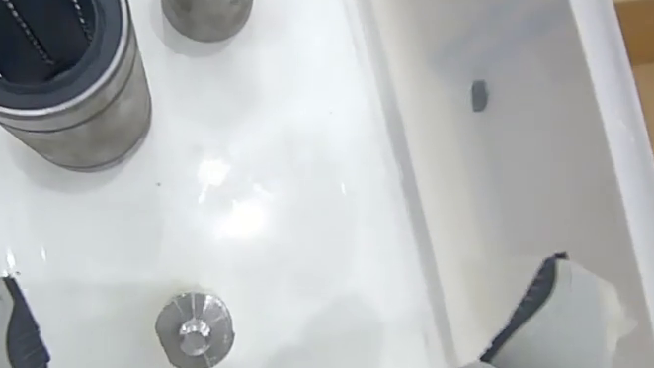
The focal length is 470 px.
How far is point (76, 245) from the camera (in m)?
0.19
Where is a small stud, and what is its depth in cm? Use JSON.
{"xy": [195, 331], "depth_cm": 14.3}
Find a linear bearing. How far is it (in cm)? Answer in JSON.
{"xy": [38, 48], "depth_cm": 15.9}
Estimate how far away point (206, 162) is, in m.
0.19
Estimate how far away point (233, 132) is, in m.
0.20
